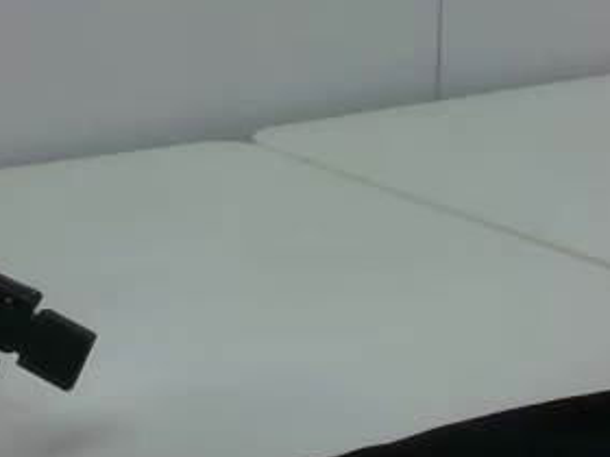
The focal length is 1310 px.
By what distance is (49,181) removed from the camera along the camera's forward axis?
767 millimetres

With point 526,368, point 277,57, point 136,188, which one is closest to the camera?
point 526,368

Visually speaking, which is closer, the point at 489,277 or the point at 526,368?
the point at 526,368

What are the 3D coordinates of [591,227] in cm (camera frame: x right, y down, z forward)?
(14.5, -0.1, 67.5)

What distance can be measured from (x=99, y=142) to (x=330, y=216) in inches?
8.59

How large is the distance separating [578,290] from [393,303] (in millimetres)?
83

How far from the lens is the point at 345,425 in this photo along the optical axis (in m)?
0.456

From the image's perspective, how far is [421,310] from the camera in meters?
0.563

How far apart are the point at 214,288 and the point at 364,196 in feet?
0.552

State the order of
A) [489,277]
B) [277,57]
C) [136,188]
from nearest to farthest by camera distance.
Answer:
[489,277] → [136,188] → [277,57]

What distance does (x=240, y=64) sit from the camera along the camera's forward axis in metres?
0.890

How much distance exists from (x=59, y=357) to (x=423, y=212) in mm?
325

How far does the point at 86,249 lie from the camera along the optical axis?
0.643 metres

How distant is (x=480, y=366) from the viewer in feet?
1.651

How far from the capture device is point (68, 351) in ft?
1.364

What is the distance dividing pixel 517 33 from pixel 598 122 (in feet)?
0.458

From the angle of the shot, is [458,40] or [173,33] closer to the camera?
[173,33]

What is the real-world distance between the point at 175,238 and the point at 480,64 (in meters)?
0.421

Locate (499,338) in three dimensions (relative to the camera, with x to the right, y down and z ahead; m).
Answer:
(0.077, 0.044, 0.530)

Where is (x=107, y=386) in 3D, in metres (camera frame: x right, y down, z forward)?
(-0.073, 0.058, 0.486)

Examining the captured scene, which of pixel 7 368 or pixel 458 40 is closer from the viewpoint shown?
pixel 7 368

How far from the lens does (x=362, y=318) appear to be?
21.73 inches

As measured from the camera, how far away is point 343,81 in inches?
37.07
